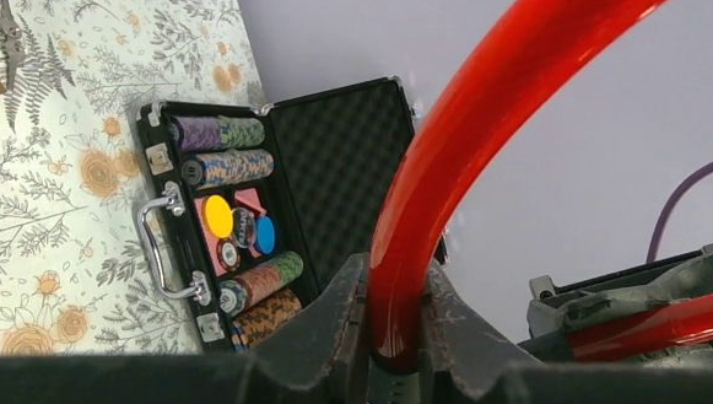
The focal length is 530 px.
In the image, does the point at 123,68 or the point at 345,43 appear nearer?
the point at 123,68

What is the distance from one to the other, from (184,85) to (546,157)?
0.508 metres

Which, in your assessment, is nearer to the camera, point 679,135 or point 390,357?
point 390,357

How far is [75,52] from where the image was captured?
523mm

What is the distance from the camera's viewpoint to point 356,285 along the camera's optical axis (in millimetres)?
113

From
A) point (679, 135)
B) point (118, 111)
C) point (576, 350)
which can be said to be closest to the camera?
point (576, 350)

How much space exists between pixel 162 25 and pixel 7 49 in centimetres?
23.0

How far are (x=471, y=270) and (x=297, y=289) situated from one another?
279 mm

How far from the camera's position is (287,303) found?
27.16 inches

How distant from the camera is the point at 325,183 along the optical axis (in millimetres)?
776

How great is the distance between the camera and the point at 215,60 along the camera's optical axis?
0.745 m

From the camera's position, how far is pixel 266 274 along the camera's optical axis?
2.134ft

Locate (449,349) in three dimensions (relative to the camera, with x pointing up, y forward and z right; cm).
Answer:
(-2.2, 7.9, 1.4)

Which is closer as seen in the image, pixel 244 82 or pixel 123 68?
pixel 123 68

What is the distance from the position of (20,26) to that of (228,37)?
349mm

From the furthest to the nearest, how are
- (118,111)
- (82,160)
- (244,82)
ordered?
(244,82)
(118,111)
(82,160)

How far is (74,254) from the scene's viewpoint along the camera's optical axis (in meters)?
0.467

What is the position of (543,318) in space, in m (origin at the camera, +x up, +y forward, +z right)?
(-0.042, 0.184, 0.067)

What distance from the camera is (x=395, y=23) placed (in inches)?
31.77

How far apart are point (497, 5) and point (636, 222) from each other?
14.80 inches

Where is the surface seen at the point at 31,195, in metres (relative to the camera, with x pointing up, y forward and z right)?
(0.005, 0.445, -0.261)

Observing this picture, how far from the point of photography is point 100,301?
1.572 ft

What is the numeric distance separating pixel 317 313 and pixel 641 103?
749mm
